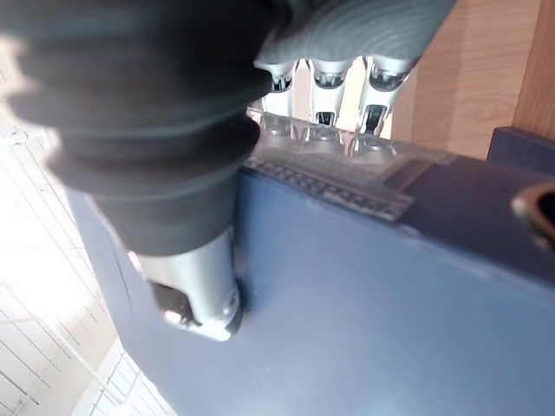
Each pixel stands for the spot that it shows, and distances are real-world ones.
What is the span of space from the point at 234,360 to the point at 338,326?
0.063m

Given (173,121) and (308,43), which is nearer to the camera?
(173,121)

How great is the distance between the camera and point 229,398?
142mm

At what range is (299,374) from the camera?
9.7cm

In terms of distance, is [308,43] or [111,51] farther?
[308,43]

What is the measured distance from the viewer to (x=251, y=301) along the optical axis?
0.095 m

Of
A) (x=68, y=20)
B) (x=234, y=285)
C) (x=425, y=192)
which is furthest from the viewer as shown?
(x=234, y=285)

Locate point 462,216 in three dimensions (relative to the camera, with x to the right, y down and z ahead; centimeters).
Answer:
(4.4, -0.1, 6.1)

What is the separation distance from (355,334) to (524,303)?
0.037 metres

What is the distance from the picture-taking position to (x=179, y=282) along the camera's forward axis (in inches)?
2.91

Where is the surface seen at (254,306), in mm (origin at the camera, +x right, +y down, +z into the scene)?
(-3, 29, 95)

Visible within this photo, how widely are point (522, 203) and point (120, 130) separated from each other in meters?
0.086

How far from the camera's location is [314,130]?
100 millimetres

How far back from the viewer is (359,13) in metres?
0.067

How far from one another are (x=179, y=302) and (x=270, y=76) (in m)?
0.063

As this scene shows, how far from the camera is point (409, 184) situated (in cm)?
7.1

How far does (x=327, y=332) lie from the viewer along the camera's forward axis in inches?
3.15

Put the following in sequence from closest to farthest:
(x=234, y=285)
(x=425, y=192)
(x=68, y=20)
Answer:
(x=68, y=20), (x=425, y=192), (x=234, y=285)

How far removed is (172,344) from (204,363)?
0.079 feet

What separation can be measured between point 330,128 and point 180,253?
0.071 meters

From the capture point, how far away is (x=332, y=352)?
0.082m

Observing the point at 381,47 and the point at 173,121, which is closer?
the point at 173,121

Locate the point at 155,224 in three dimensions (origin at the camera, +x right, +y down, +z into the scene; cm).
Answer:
(-2.5, 0.1, 6.3)
